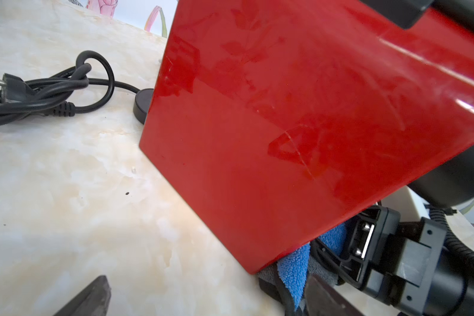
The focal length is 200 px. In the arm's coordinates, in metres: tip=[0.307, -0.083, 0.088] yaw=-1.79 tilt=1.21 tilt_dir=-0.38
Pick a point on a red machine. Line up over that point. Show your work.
Red machine: at (311, 104)
Where the gripper would land: (169, 313)
Error right in the image ≈ 0.037 m
Error up in the image ≈ 0.076 m
Image right, in the arm's axes = (cos(yaw), sin(yaw)) = (cos(-1.79), sin(-1.79)) = (-0.217, -0.976)
Image up, in the arm's axes = (-sin(yaw), cos(yaw)) = (0.976, -0.217)
Move = error right * image right + error up * image up = 0.037 * (-0.217, -0.976) + 0.076 * (0.976, -0.217) = (0.066, -0.053) m
Goal = tip + move = (0.307, -0.083) + (0.066, -0.053) = (0.373, -0.136) m
Distance to move = sqrt(0.066^2 + (-0.053)^2) = 0.085 m
Already lined up (within 0.02 m)? 0.085 >= 0.02, so no
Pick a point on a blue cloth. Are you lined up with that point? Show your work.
Blue cloth: at (292, 264)
Where the gripper would land: (169, 313)
Error right in the image ≈ 0.085 m
Error up in the image ≈ 0.028 m
Image right, in the arm's axes = (cos(yaw), sin(yaw)) = (cos(-1.79), sin(-1.79)) = (-0.217, -0.976)
Image up, in the arm's axes = (-sin(yaw), cos(yaw)) = (0.976, -0.217)
Move = error right * image right + error up * image up = 0.085 * (-0.217, -0.976) + 0.028 * (0.976, -0.217) = (0.009, -0.089) m
Goal = tip + move = (0.307, -0.083) + (0.009, -0.089) = (0.316, -0.172) m
Distance to move = sqrt(0.009^2 + (-0.089)^2) = 0.089 m
Lined up (within 0.02 m)? 0.089 >= 0.02, so no
